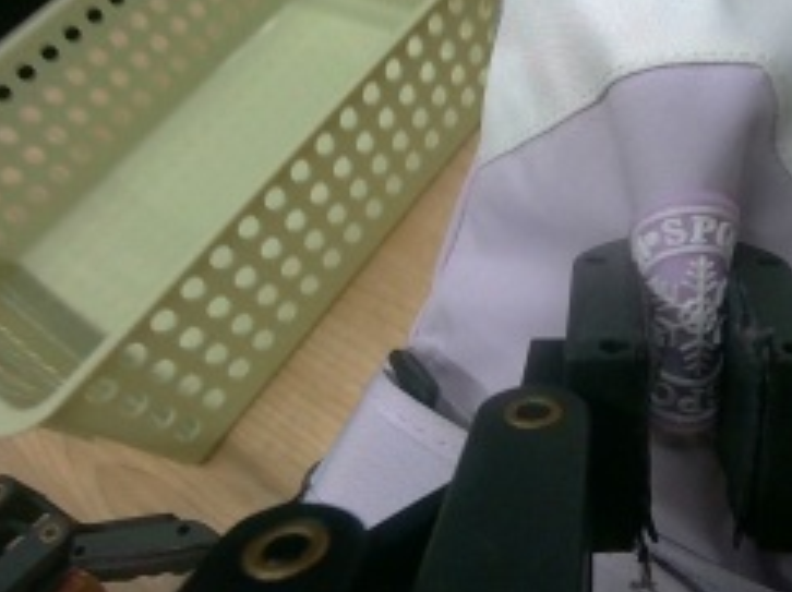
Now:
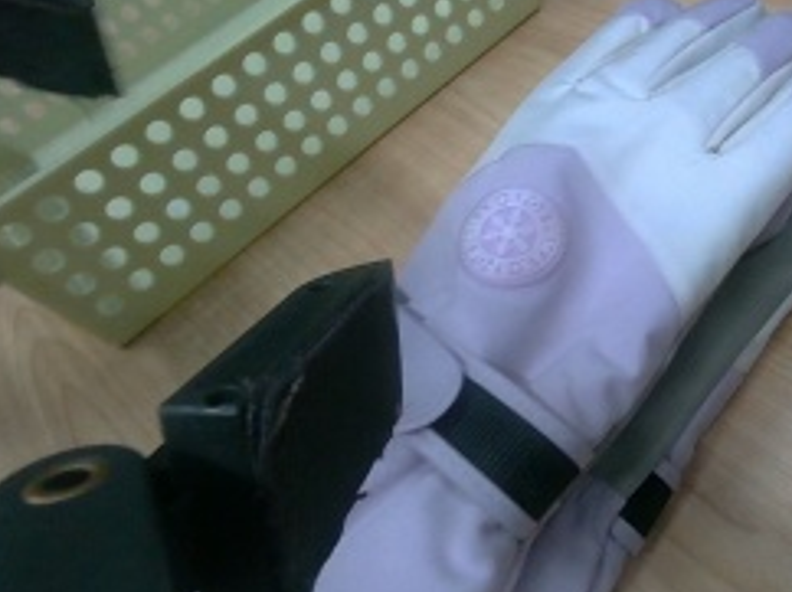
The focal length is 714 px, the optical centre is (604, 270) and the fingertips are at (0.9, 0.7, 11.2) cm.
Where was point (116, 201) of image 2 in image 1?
[188, 332]
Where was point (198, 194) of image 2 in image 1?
[258, 306]
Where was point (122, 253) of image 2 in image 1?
[196, 378]
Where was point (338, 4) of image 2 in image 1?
[369, 98]
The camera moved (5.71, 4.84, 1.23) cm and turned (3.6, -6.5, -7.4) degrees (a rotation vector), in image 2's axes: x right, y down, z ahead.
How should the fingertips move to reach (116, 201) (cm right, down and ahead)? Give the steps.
Same point in image 1: (188, 332)
Lens distortion: small
Without the rotation = (188, 332) rotated by (-3.6, 6.5, 7.4) degrees = (281, 326)
Parallax in x = 281 - 116 = 165 px
Pixels from centre = 281 - 604 = -323 px
Depth = (focal length * move right - pixels from centre * move ahead) / parallax = (714 * 5.71 - (-323) * 1.23) / 165 = (4076.94 - (-397.29)) / 165 = 4474.23 / 165 = 27.1 cm
Right of the camera: about -18.7 cm
Down from the camera: about -2.7 cm
From the fingertips = (right, down, depth) - fingertips = (-18.7, -2.7, 27.1) - (0.9, 0.7, 11.2) = (-19.6, -3.4, 15.9) cm
Between the fingers? no
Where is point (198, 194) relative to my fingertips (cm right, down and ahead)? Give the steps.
Same point in image 1: (258, 306)
Lens distortion: small
Without the rotation = (258, 306) rotated by (-3.6, 6.5, 7.4) degrees = (348, 310)
Parallax in x = 348 - 198 = 150 px
Pixels from centre = 348 - 604 = -256 px
Depth = (focal length * move right - pixels from centre * move ahead) / parallax = (714 * 5.71 - (-256) * 1.23) / 150 = (4076.94 - (-314.88)) / 150 = 4391.82 / 150 = 29.3 cm
Right of the camera = (x - centre x) * depth / focal length = (198 - 604) * 29.3 / 714 = -16.7 cm
Down from the camera = (y - centre y) * depth / focal length = (194 - 270) * 29.3 / 714 = -3.1 cm
From the fingertips = (right, down, depth) - fingertips = (-16.7, -3.1, 29.3) - (0.9, 0.7, 11.2) = (-17.6, -3.8, 18.1) cm
Between the fingers? no
